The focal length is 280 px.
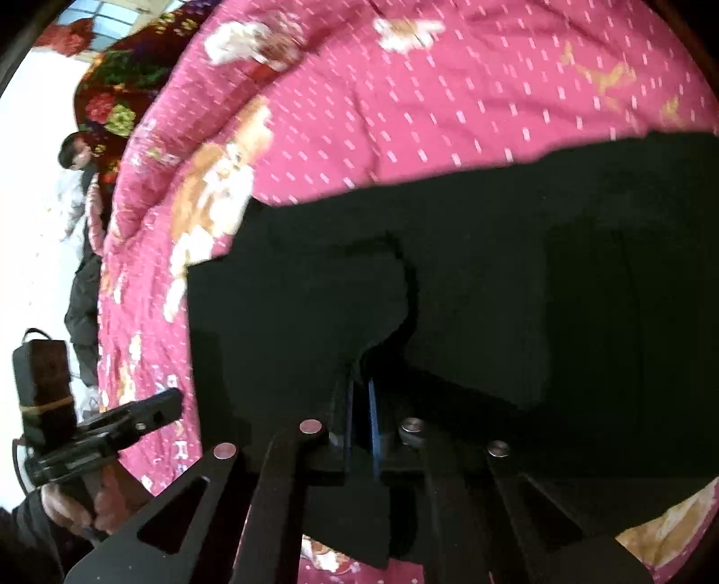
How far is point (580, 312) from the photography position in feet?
0.282

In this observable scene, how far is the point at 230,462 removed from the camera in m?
0.061

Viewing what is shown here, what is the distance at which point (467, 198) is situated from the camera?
4.65 inches

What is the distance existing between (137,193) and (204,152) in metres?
0.193

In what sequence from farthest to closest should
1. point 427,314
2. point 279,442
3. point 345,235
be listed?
point 345,235, point 427,314, point 279,442

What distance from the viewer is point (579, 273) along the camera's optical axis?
3.42 inches

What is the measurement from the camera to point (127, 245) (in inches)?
19.78

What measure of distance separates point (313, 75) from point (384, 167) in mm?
173

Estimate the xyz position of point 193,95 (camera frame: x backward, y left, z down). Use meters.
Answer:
(-0.238, 0.215, -0.269)

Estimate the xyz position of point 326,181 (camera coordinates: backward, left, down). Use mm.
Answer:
(-168, 20, -78)

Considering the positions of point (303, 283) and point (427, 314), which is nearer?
point (427, 314)

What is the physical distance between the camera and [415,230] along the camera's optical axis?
13.0 cm

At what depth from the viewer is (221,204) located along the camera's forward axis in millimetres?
256

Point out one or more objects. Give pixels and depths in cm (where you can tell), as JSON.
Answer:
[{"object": "person", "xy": [84, 181]}, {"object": "pants", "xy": [450, 292], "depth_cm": 11.9}, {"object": "quilt", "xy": [404, 112], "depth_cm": 15.0}]

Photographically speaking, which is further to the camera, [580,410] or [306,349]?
[306,349]

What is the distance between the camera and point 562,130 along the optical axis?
0.307 ft

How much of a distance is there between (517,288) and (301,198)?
0.477ft

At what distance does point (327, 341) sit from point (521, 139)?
6.09 inches
